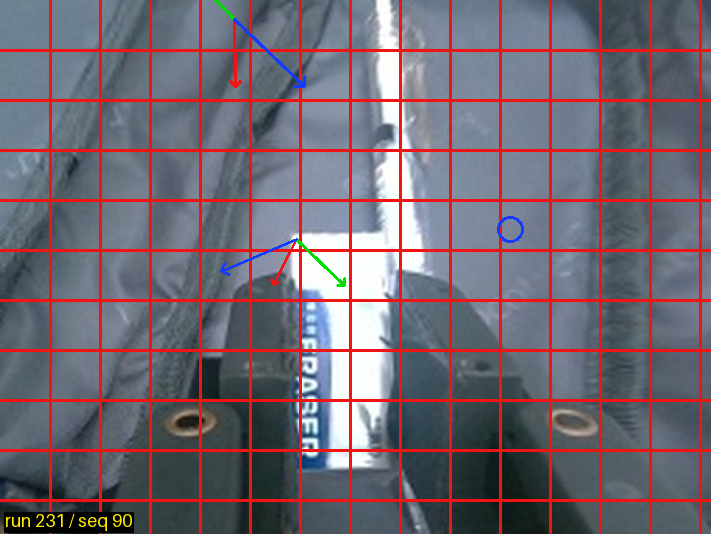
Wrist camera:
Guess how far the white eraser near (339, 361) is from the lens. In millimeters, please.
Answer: ~89 millimeters
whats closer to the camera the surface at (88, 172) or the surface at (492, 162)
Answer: the surface at (88, 172)
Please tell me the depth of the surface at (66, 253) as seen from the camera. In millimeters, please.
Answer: ~126 millimeters
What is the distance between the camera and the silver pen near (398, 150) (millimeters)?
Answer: ~156 millimeters
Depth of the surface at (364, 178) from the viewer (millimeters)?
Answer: ~160 millimeters
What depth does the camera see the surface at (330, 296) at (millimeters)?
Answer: ~93 millimeters
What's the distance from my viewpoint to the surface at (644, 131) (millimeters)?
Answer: ~164 millimeters
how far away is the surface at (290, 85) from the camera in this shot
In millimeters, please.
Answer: ~175 millimeters
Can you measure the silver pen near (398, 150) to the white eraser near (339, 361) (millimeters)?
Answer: ~80 millimeters
